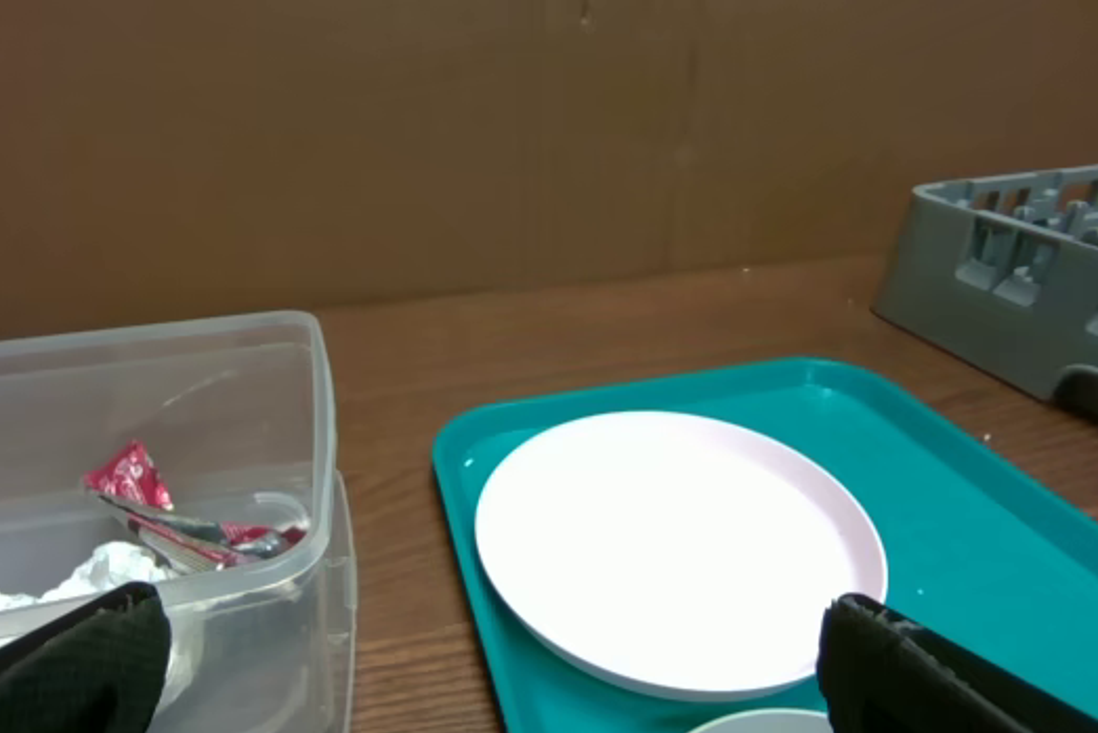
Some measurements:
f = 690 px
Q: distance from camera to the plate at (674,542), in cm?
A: Approx. 33.7 centimetres.
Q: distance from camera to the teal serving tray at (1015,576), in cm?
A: Approx. 31.9 centimetres.
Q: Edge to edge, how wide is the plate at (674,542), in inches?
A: Approx. 7.2 inches.
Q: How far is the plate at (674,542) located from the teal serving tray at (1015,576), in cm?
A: Approx. 15.8 centimetres.
